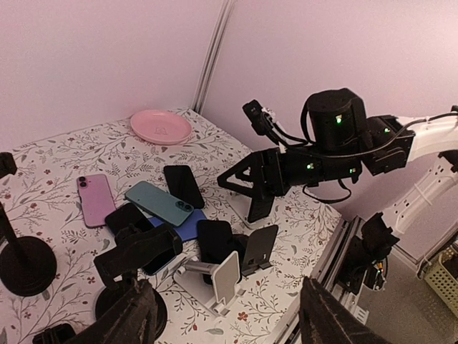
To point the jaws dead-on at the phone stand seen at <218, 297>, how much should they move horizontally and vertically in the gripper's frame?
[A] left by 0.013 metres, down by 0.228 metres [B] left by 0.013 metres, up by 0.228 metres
[A]
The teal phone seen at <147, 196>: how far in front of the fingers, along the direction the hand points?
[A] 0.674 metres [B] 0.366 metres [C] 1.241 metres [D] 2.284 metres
[B]
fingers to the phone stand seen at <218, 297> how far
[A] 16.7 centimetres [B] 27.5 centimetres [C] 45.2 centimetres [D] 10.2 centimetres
[B]
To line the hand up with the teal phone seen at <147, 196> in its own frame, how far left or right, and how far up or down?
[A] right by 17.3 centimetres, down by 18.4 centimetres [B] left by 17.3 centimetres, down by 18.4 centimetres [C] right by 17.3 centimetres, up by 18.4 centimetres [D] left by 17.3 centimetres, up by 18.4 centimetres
[B]
